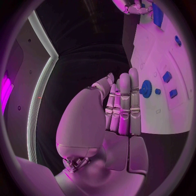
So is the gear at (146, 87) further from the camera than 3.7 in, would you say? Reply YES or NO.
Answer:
YES
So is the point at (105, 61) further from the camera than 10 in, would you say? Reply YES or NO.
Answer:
YES
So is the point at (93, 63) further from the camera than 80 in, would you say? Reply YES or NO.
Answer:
NO
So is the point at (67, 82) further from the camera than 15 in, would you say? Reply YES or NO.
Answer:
YES
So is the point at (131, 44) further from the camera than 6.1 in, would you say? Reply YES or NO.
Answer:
YES
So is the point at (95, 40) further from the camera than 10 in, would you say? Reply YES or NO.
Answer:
YES
